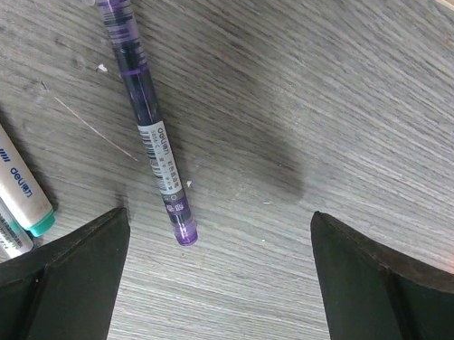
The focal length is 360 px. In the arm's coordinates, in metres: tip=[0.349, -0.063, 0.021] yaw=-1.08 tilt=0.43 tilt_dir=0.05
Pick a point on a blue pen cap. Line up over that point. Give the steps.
Blue pen cap: at (40, 229)
Spot straight below the gripper: (216, 207)
Gap right in the image ~ -0.070 m
Gap up in the image ~ 0.003 m
Image right, in the arm's axes = (cos(yaw), sin(yaw)) = (cos(-1.08), sin(-1.08)) = (0.471, -0.882)
Image up, in the arm's axes = (-sin(yaw), cos(yaw)) = (0.882, 0.471)
Move = gap right * image right + gap up * image up = -0.070 * (0.471, -0.882) + 0.003 * (0.882, 0.471) = (-0.030, 0.063) m
Goal = tip + move = (0.349, -0.063) + (-0.030, 0.063) = (0.319, 0.000) m
Length of the move = sqrt((-0.030)**2 + 0.063**2) = 0.070 m
Already lined up (within 0.02 m)? 0.070 >= 0.02, so no
